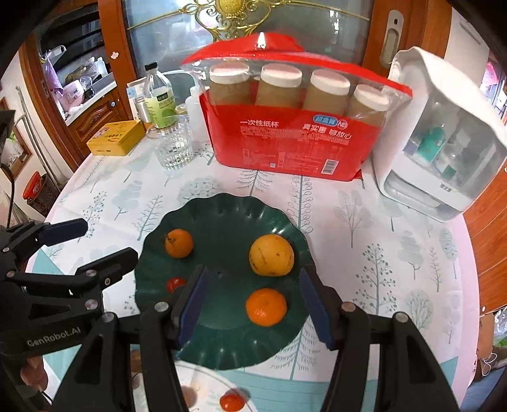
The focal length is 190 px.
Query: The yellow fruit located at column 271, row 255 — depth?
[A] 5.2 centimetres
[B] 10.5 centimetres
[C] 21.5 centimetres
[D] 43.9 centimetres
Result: [C]
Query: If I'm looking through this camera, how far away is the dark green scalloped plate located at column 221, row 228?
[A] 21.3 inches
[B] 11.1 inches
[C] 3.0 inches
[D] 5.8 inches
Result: [B]
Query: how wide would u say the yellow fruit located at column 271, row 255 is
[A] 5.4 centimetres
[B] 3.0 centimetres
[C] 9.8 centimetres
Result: [A]
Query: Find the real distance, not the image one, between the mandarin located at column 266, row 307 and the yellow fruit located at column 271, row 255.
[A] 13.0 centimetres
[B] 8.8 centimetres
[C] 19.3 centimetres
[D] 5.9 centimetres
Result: [D]
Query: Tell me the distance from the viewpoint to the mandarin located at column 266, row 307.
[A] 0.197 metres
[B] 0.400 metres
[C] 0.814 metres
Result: [A]
